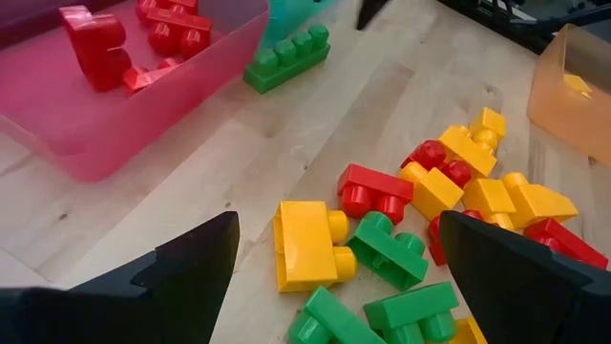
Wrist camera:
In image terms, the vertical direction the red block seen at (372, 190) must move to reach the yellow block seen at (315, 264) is down.
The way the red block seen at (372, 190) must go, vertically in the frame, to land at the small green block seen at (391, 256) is down.
